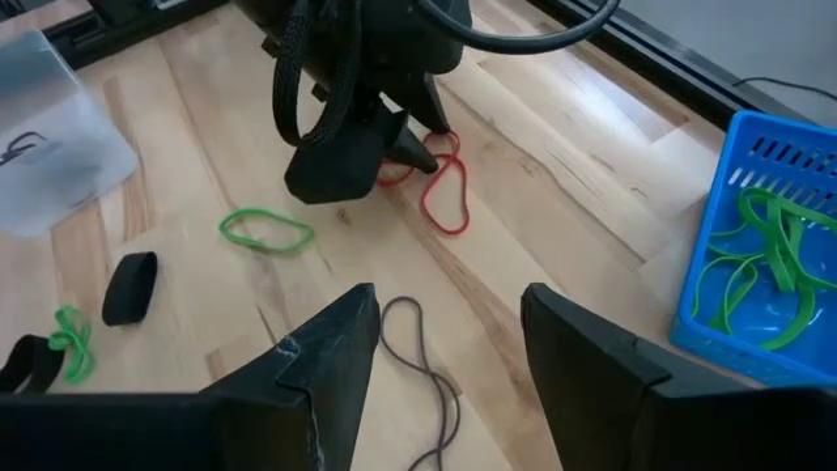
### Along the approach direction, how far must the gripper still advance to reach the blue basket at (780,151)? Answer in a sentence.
Depth-wise, along the approach, the blue basket at (780,151) lies in front of the fingers by 0.162 meters.

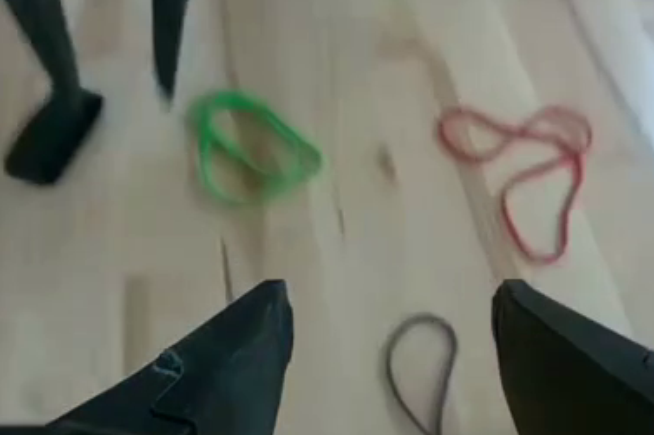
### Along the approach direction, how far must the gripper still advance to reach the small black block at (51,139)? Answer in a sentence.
Depth-wise, along the approach, the small black block at (51,139) lies in front of the fingers by 0.154 meters.

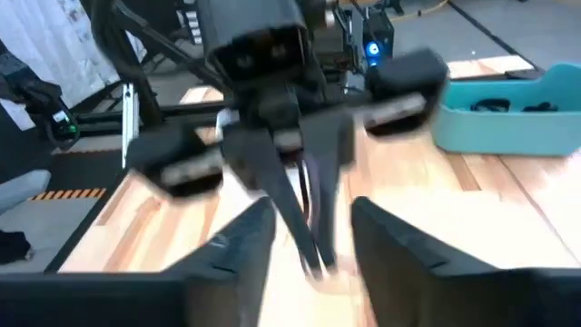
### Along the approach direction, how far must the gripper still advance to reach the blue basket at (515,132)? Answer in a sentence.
Depth-wise, along the approach, the blue basket at (515,132) lies in front of the fingers by 0.269 meters.

